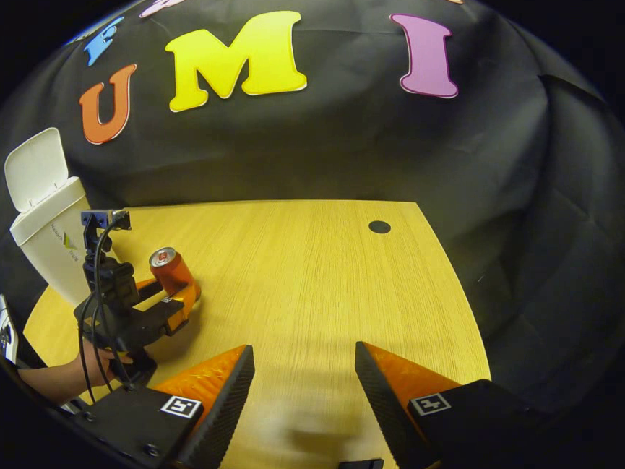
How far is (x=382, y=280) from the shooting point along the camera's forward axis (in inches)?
16.10

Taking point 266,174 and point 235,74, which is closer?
point 235,74

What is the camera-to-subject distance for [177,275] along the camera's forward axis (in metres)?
0.33

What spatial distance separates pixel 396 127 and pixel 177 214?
0.67 meters

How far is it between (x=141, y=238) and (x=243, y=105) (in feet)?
1.60

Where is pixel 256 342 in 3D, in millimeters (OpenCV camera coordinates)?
(-84, 183, 306)

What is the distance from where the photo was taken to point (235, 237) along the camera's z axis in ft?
1.74

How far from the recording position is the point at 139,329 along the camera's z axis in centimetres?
17.9

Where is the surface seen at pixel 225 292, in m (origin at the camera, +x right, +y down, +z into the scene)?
(-0.160, 0.119, 0.390)

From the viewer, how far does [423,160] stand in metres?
0.53

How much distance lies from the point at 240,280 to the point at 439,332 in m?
0.37

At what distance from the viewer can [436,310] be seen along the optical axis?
1.112 feet

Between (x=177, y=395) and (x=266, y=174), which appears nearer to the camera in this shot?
(x=177, y=395)

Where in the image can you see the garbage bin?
(51,238)

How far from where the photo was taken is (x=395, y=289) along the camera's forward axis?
38.8 centimetres

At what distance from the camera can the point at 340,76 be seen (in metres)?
0.40

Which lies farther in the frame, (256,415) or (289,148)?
(289,148)

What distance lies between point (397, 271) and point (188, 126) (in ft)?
2.04
